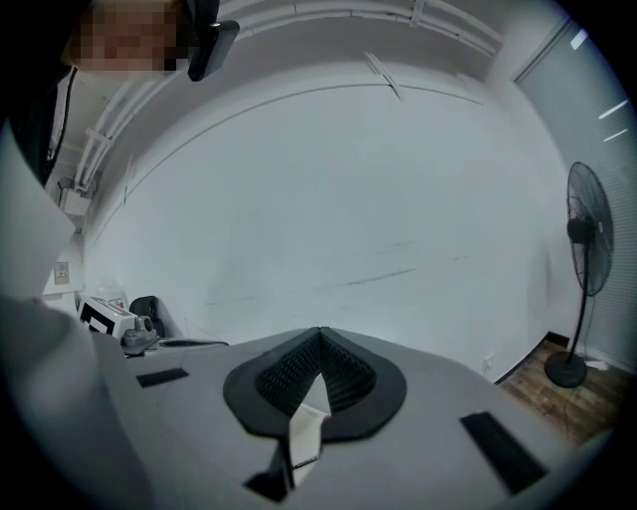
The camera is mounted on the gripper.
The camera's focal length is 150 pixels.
[request] Quick one: depth of the spot at pixel column 389, row 170 in centimeters?
[reply] 59.3 centimetres
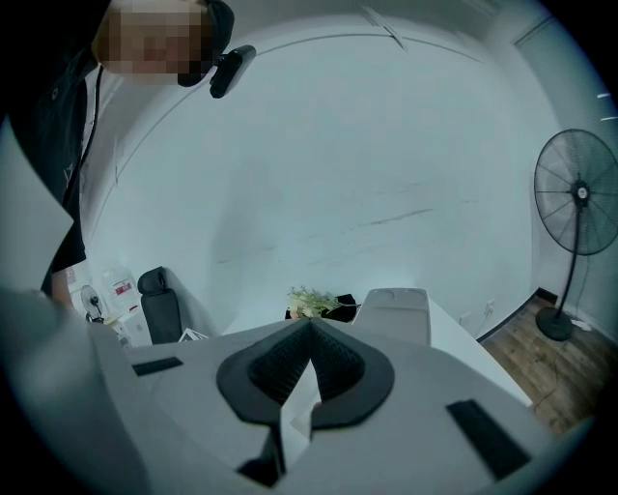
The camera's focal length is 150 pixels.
[request] Quick one: depth of the spot at pixel column 359, row 286 in centimeters?
[reply] 60.6 centimetres
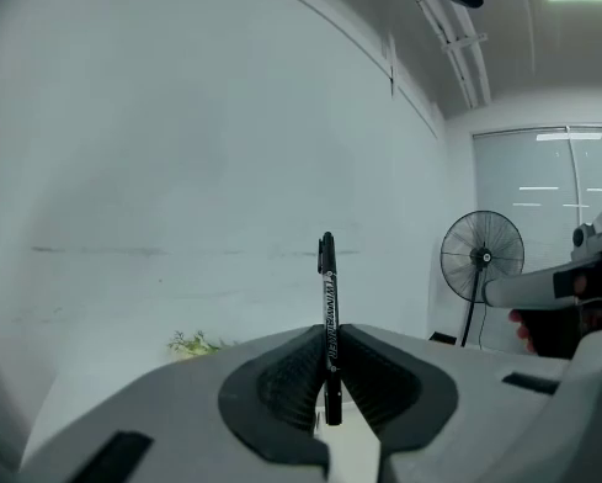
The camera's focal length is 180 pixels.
[request] Quick one: depth of the spot at pixel column 187, row 207 in centimeters?
[reply] 41.1 centimetres
